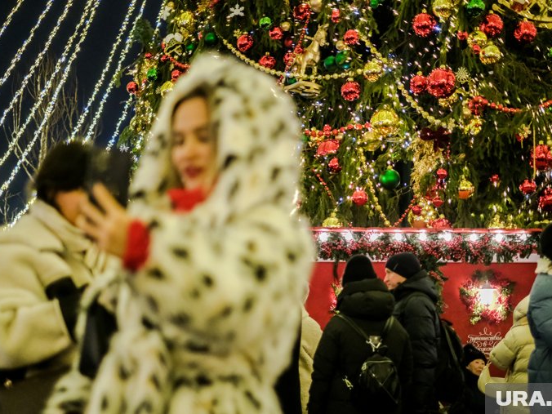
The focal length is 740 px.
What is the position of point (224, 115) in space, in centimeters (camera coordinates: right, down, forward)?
(-13, -23, 188)

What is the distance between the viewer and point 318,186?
14.9 meters

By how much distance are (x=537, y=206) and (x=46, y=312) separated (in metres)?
12.9

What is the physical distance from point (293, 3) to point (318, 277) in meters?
8.37

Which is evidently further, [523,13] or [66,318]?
[523,13]

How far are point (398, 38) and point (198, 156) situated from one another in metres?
13.0

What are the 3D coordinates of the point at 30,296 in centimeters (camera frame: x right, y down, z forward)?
(-82, 30, 246)

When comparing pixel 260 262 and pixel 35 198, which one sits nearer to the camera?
pixel 260 262

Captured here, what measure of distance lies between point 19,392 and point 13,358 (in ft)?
0.54

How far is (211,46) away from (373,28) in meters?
3.47

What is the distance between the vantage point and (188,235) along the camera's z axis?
67.2 inches

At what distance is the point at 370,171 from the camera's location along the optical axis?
1371cm

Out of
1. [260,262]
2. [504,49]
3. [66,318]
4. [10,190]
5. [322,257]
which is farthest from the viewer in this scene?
[10,190]

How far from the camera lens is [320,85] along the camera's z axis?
13920 millimetres

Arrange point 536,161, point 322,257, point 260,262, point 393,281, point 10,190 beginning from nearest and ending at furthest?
1. point 260,262
2. point 393,281
3. point 322,257
4. point 536,161
5. point 10,190

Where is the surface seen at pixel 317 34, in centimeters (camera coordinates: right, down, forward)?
(71, -295, 1264)

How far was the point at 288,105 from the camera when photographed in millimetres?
2072

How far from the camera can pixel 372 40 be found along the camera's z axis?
15.4 meters

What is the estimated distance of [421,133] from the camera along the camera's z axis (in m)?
12.3

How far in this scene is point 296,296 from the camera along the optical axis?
1.90 metres

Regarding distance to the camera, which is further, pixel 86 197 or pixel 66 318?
pixel 66 318

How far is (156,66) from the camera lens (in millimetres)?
15065

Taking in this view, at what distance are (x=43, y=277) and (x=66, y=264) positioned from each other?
10cm
